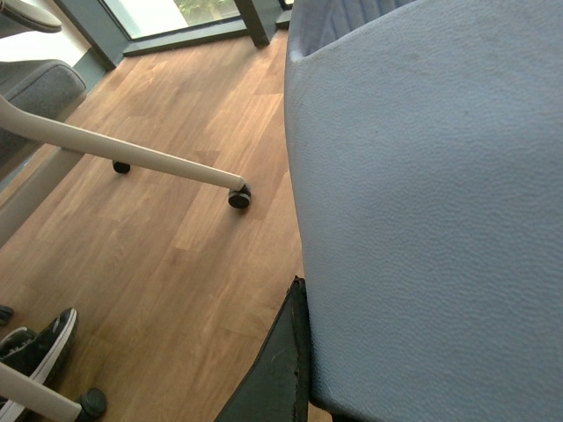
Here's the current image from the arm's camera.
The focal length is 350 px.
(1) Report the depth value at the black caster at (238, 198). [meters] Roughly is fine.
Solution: Roughly 0.77 m from the viewpoint.
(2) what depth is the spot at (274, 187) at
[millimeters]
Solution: Estimated at 790 mm.
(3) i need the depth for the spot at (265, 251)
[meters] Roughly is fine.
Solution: About 0.70 m from the camera.
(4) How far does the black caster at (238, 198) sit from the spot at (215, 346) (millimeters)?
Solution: Around 307 mm.
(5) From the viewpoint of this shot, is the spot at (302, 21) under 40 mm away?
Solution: no
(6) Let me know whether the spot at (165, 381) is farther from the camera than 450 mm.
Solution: yes
